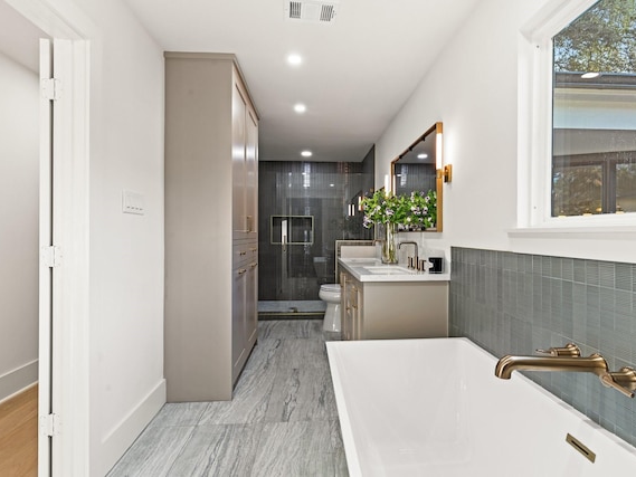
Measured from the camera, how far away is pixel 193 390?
2585 mm

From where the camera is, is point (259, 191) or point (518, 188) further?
point (259, 191)

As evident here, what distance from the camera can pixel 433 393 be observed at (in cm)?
191

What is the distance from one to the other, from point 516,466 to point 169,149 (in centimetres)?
261

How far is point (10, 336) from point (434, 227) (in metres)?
3.12

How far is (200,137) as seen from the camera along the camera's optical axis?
2597 mm

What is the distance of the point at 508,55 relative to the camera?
5.56ft

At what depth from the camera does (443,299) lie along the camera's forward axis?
7.73 ft

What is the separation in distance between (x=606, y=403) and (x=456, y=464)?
0.73m

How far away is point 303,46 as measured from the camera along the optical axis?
2431mm

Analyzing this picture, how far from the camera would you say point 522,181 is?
1609 millimetres

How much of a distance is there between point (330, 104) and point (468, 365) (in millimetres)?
2599

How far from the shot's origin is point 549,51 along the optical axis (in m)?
1.55

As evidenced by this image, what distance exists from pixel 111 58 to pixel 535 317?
2349mm

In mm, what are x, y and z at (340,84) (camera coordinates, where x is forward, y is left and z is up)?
(3017, -186, 1265)

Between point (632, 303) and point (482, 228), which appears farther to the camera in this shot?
point (482, 228)

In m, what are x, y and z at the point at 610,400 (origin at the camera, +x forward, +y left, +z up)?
(1.14, -0.93, -0.51)

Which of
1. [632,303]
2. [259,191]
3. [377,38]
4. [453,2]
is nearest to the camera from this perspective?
[632,303]

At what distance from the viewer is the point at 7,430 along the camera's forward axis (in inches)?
86.4

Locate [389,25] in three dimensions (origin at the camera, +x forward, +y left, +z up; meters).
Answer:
(2.16, -0.42, 1.26)

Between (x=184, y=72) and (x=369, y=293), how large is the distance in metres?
1.97

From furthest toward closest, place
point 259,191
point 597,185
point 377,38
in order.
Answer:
point 259,191, point 377,38, point 597,185

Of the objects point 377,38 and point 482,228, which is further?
point 377,38
